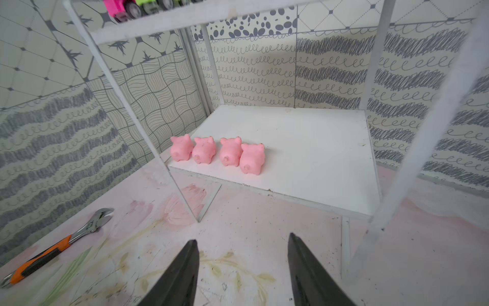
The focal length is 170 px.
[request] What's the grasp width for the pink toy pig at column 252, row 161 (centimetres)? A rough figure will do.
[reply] About 3 cm.
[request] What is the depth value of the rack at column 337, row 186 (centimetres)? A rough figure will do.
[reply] Maybe 19 cm.
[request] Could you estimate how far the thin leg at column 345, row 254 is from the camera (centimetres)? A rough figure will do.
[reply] Around 28 cm.
